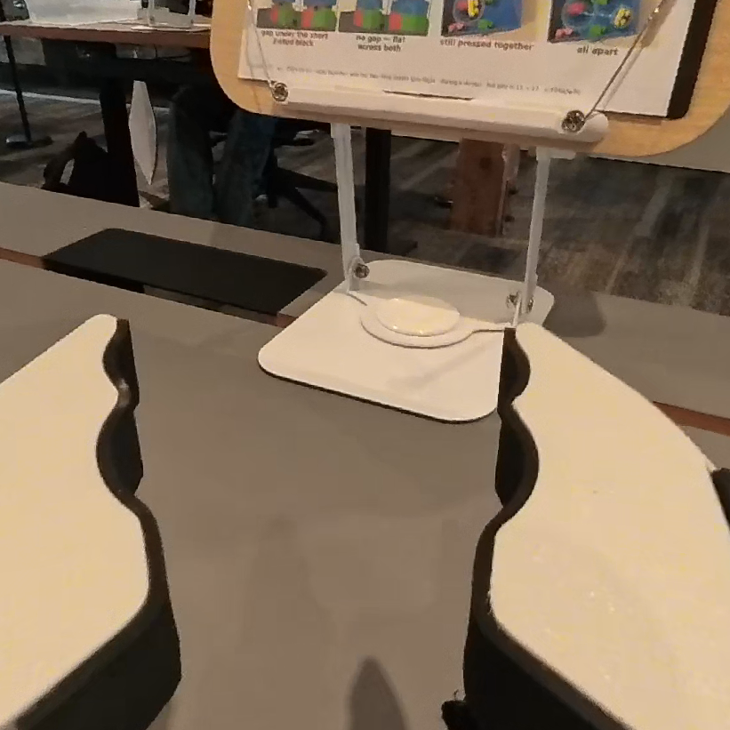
distance from camera to the spot at pixel (492, 652) (mm): 71
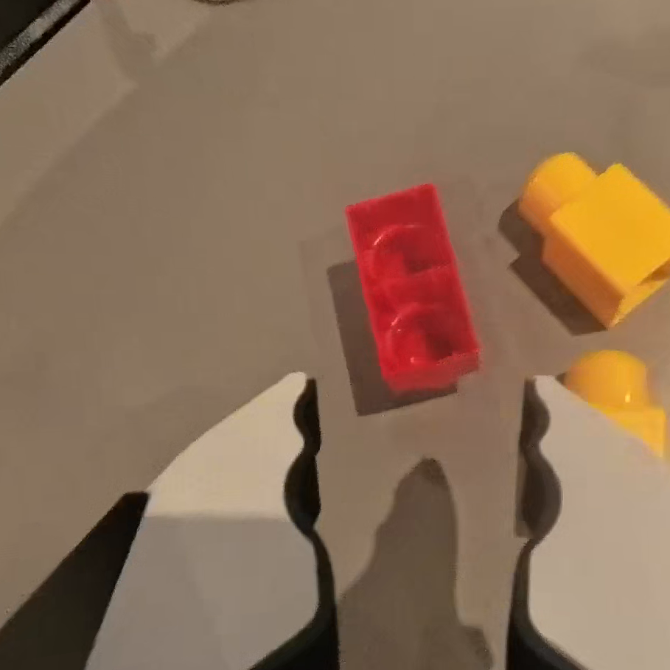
distance from camera to the grey desk seen at (97, 406) (mm): 257
